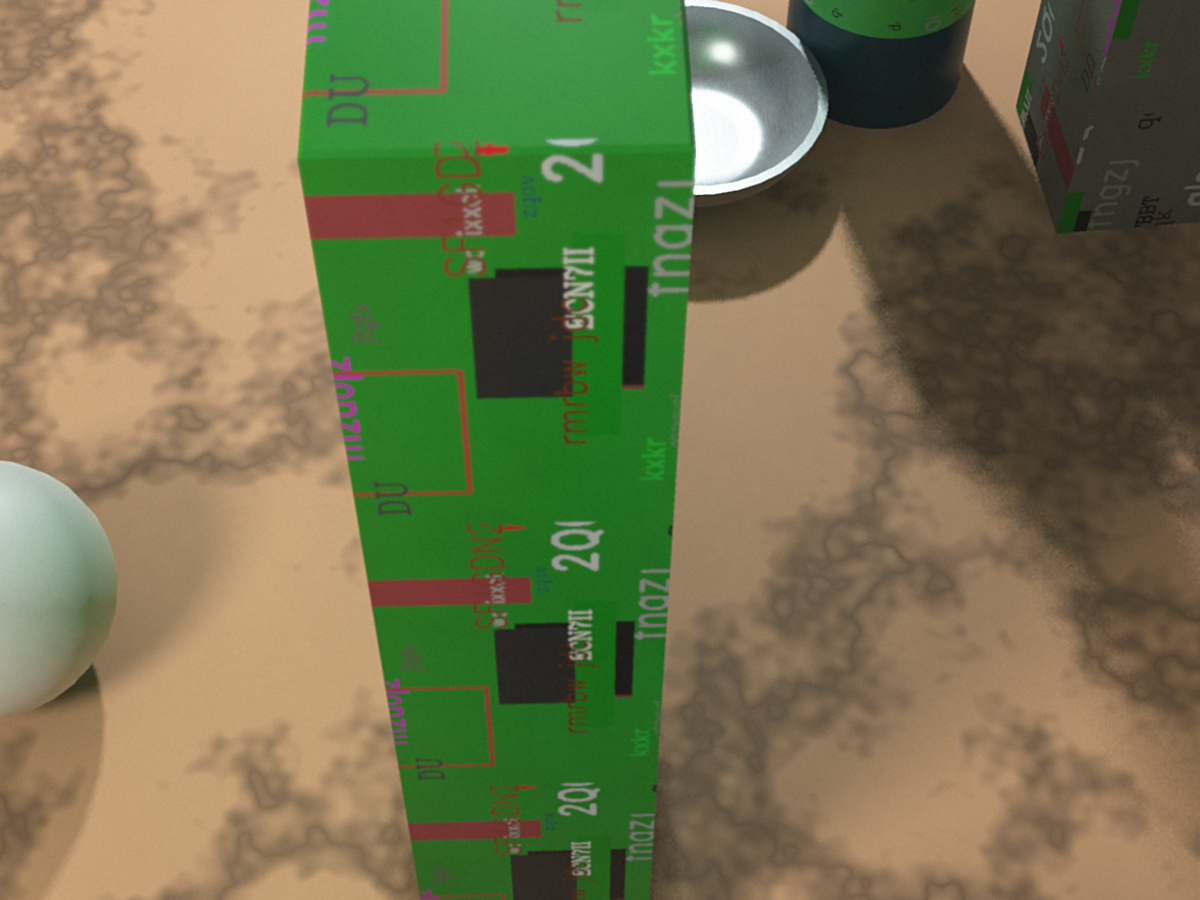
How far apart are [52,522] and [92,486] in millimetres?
78

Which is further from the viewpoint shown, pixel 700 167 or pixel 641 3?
pixel 700 167

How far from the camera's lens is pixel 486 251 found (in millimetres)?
279

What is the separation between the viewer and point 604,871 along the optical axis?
45.0 cm

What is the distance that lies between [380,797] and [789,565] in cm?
13.1

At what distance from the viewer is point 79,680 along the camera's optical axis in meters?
0.545

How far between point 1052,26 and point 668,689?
0.799 feet

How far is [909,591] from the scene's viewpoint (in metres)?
0.563

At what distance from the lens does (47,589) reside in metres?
0.498

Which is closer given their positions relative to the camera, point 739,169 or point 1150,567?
point 1150,567

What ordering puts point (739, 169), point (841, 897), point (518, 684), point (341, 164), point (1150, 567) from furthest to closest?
1. point (739, 169)
2. point (1150, 567)
3. point (841, 897)
4. point (518, 684)
5. point (341, 164)

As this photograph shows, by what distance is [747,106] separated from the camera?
2.184 feet

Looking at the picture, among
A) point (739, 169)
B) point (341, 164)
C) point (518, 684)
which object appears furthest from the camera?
point (739, 169)

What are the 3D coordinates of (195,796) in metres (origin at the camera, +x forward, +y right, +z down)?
(0.526, -0.105, 0.090)

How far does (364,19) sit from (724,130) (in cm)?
39.2

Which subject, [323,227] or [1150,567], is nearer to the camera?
[323,227]

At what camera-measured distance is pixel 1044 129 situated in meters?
0.642

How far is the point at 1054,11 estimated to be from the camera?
62.2cm

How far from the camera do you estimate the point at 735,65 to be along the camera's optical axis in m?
0.669

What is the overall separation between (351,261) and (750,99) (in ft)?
1.329

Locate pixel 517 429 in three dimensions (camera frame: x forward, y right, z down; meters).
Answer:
(0.314, -0.013, -0.003)

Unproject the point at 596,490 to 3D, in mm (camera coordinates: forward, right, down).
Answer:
(328, -1, 7)

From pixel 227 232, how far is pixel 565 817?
0.280m
